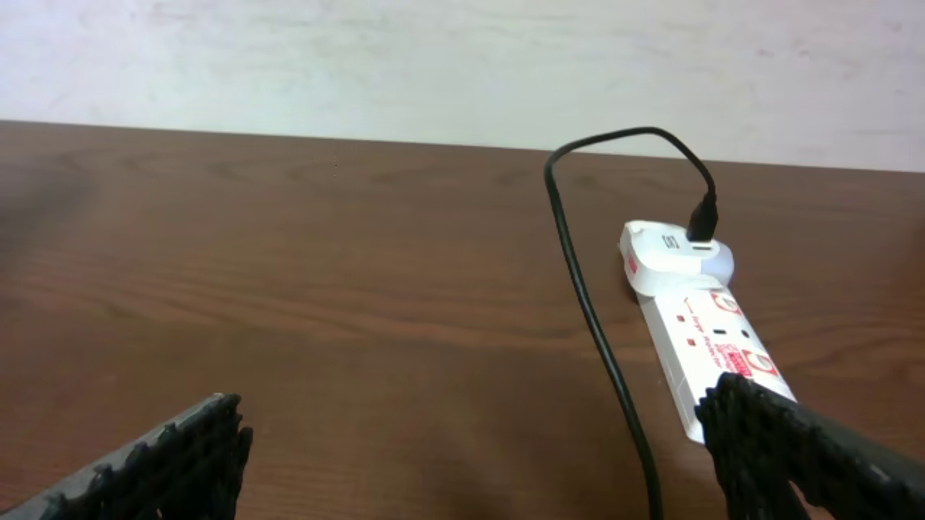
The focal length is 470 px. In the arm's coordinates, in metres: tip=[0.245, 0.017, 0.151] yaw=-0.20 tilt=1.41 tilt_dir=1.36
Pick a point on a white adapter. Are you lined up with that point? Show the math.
White adapter: pixel (668, 249)
Where the gripper would land if lowered vertically: below the image
Offset right in the image ≈ 0.151 m
Offset up in the image ≈ 0.218 m
Image right, in the arm's axes = (cos(yaw), sin(yaw)) = (cos(-0.20), sin(-0.20)) = (0.980, -0.199)
Image up, in the arm's axes = (-sin(yaw), cos(yaw)) = (0.199, 0.980)
Move = offset right × image right + offset up × image up = 0.151 × (0.980, -0.199) + 0.218 × (0.199, 0.980) = (0.191, 0.184) m
New position = tip + move = (0.245, 0.017) + (0.191, 0.184) = (0.436, 0.201) m
Distance to move = √(0.191² + 0.184²) = 0.265 m
Lined up (within 0.02 m)? 0.265 ≥ 0.02, so no
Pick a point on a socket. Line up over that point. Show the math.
Socket: pixel (717, 340)
Where the gripper would land if lowered vertically: below the image
Offset right in the image ≈ 0.172 m
Offset up in the image ≈ 0.162 m
Image right, in the arm's axes = (cos(yaw), sin(yaw)) = (cos(-0.20), sin(-0.20)) = (0.980, -0.199)
Image up, in the arm's axes = (-sin(yaw), cos(yaw)) = (0.199, 0.980)
Move = offset right × image right + offset up × image up = 0.172 × (0.980, -0.199) + 0.162 × (0.199, 0.980) = (0.201, 0.125) m
New position = tip + move = (0.245, 0.017) + (0.201, 0.125) = (0.446, 0.142) m
Distance to move = √(0.201² + 0.125²) = 0.237 m
Already lined up (within 0.02 m)? 0.237 ≥ 0.02, so no
